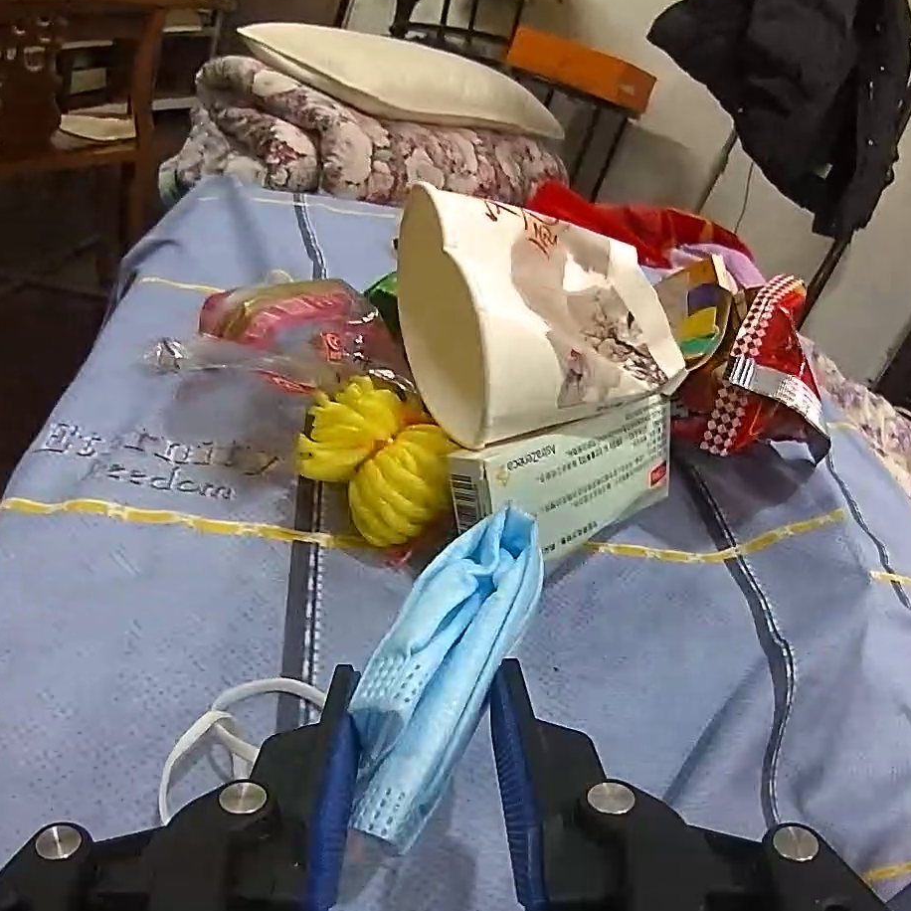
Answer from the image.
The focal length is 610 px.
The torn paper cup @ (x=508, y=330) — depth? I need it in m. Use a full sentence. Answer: The camera is separated from the torn paper cup @ (x=508, y=330) by 0.155 m.
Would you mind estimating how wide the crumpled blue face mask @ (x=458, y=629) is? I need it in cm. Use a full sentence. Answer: To fit around the crumpled blue face mask @ (x=458, y=629), the fingers should spread 2.3 cm.
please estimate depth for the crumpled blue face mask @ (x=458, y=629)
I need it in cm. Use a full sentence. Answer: From where the picture was taken, the crumpled blue face mask @ (x=458, y=629) is about 11.9 cm away.
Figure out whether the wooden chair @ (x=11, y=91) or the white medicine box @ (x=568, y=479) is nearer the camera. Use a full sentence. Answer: In the comparison between the white medicine box @ (x=568, y=479) and the wooden chair @ (x=11, y=91), the closer to the camera is the white medicine box.
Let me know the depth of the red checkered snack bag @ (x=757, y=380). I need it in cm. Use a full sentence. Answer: In this image, the depth of the red checkered snack bag @ (x=757, y=380) is roughly 19.0 cm.
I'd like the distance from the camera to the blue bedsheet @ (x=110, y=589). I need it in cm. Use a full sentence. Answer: The blue bedsheet @ (x=110, y=589) has a depth from the camera of 15.1 cm.
